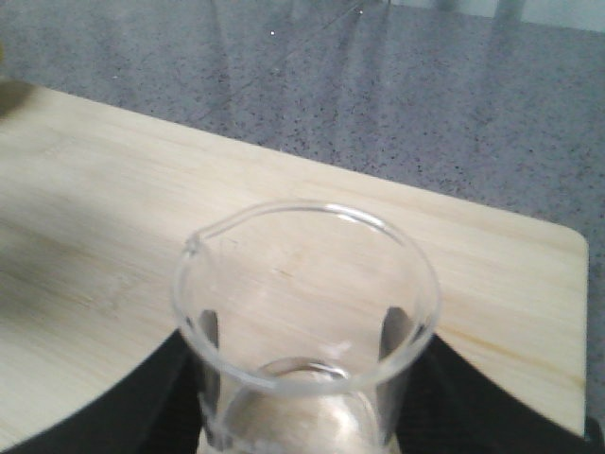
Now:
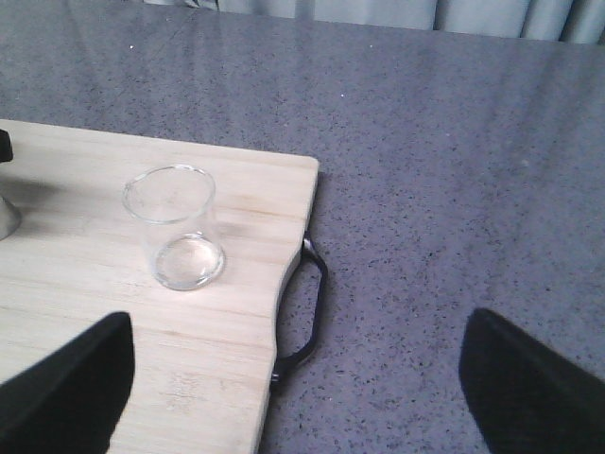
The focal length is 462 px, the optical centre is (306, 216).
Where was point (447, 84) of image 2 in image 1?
out of view
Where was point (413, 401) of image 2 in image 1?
out of view
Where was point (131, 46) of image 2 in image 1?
[273, 33]
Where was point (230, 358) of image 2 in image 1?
out of view
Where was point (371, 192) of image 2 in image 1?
out of view
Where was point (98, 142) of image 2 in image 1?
[192, 145]
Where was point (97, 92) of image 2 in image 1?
[215, 80]
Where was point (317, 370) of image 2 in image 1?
out of view
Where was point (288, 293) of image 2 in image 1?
out of view
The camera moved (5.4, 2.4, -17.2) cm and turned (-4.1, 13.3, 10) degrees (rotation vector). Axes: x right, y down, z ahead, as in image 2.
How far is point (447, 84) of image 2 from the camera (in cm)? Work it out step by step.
Same point in image 1: out of view, so can't triangulate
Depth by eye ≈ 51.2 cm
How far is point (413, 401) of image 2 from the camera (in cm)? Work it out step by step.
Same point in image 1: out of view, so can't triangulate
Depth by eye ≈ 25.2 cm
